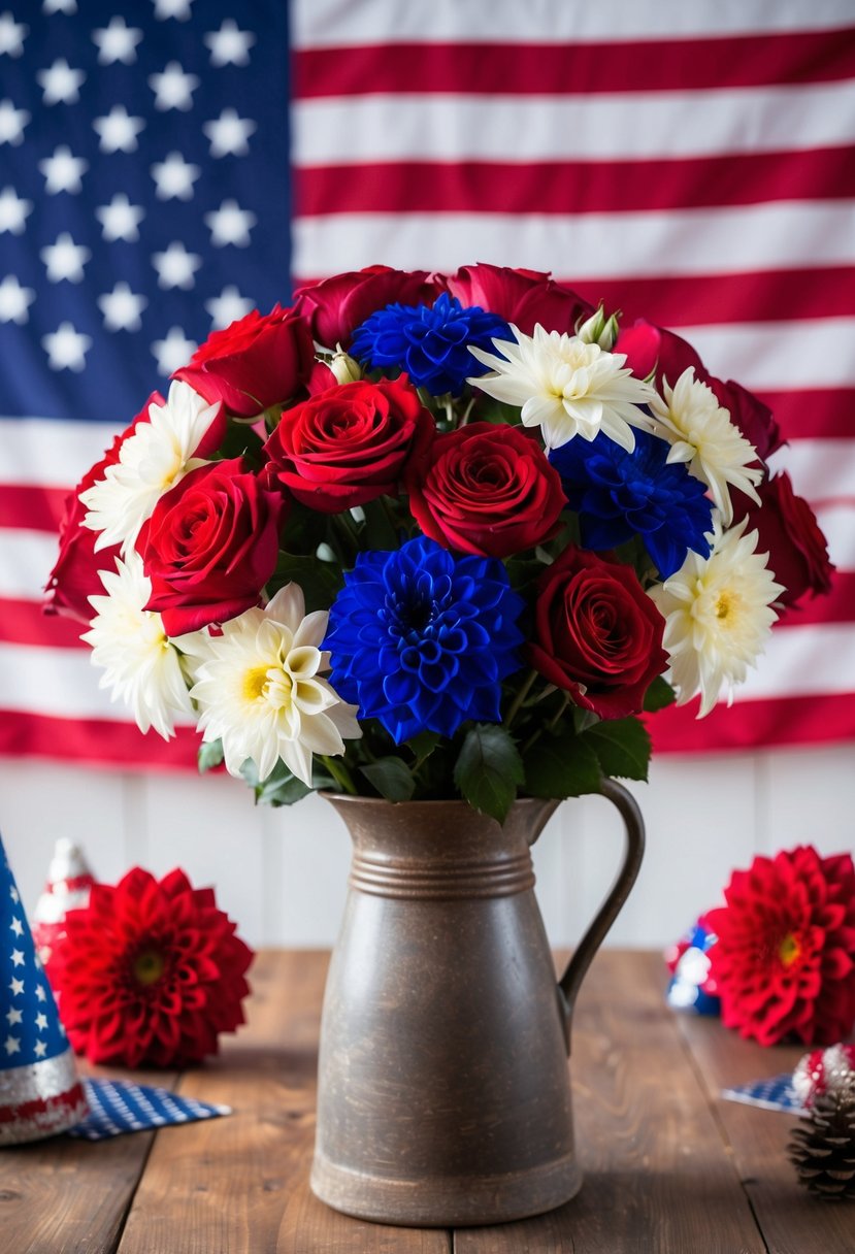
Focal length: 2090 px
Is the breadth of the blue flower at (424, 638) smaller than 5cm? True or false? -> False
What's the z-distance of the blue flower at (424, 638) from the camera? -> 99.0cm
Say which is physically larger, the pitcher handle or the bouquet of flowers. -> The bouquet of flowers
